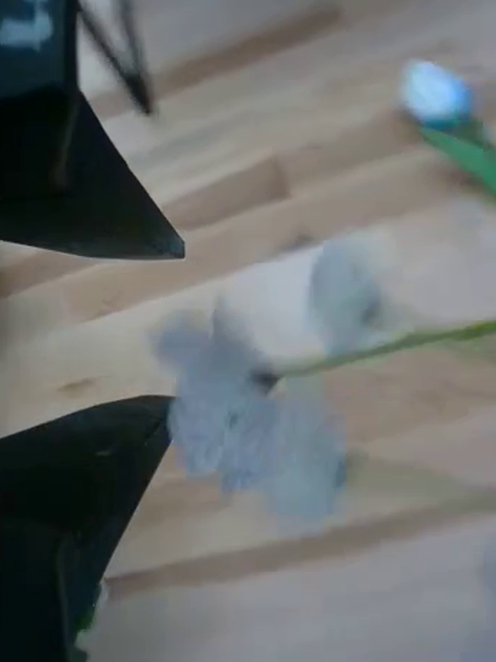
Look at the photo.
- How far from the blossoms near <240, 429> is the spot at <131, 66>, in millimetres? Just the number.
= 334
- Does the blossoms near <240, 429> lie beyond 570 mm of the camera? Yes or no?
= no
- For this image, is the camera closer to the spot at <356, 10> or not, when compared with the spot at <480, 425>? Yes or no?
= no
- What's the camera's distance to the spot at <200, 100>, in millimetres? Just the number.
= 375
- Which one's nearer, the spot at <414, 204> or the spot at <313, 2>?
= spot at <414, 204>
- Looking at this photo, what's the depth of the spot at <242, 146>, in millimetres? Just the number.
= 357
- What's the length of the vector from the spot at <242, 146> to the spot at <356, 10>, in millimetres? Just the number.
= 148
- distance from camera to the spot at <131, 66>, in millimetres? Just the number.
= 400
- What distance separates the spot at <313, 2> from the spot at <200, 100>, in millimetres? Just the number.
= 127
